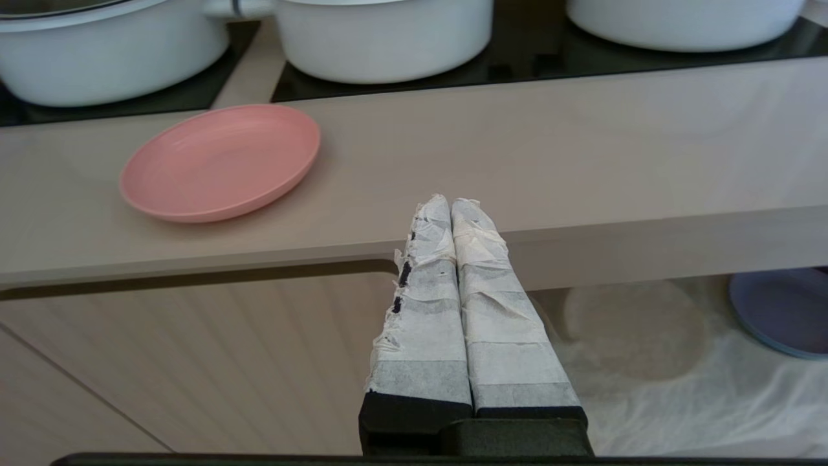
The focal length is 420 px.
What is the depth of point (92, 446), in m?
0.631
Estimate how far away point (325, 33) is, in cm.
51.6
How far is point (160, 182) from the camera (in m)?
0.430
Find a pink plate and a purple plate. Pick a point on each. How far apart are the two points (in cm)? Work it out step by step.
Pink plate: at (220, 161), depth ≈ 45.8 cm
Purple plate: at (780, 311), depth ≈ 72.6 cm
Difference across the image ≈ 87.8 cm
Depth difference = 72.6 - 45.8 = 26.8 cm
Straight-line distance = √(difference across the image² + depth difference²) = √(87.8² + 26.8²) = 91.8 cm
